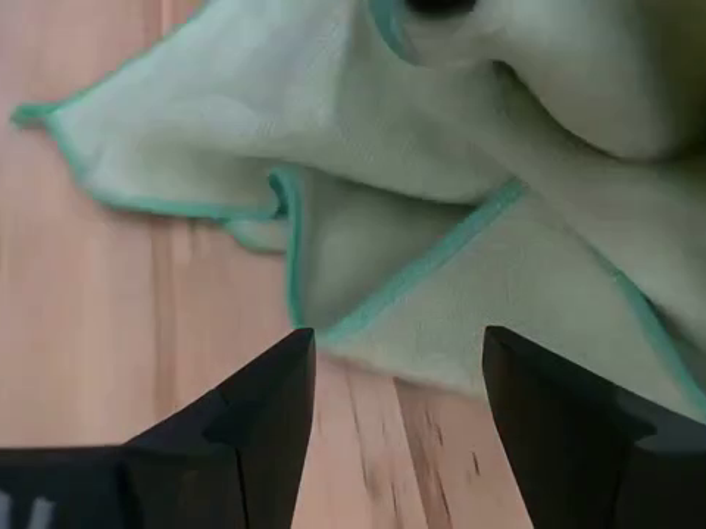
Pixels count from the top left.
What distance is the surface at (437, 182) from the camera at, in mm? 202 millimeters
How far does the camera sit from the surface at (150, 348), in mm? 208 millimeters
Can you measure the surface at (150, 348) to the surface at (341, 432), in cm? 9.3 centimeters
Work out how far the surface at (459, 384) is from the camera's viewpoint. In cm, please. 17.9 centimeters
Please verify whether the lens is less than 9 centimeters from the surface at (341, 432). no
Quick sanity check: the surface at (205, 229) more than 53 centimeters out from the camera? no
